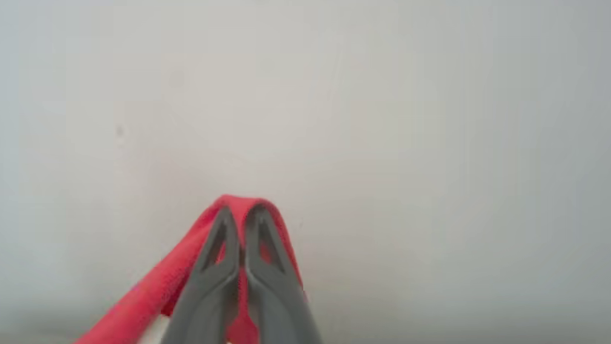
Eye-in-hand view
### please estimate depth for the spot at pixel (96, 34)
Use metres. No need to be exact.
0.36

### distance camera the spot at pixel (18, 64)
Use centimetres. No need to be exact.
39

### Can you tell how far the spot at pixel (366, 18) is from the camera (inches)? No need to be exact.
13

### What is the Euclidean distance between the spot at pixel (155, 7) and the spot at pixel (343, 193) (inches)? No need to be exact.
11

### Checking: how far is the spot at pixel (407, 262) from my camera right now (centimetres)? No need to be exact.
45

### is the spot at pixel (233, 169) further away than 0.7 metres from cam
no

